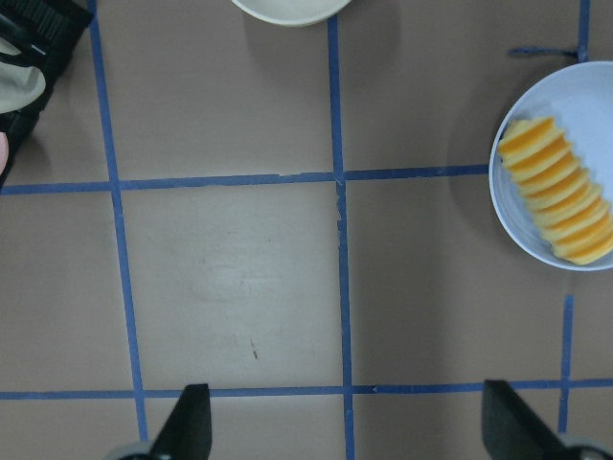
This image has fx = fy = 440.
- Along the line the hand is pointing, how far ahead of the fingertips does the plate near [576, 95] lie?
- 30.1 centimeters
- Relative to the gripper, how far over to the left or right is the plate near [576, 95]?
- Right by 25.0 centimeters
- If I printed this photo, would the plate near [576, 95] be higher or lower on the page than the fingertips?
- Higher
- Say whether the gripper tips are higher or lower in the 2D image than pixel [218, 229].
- Lower
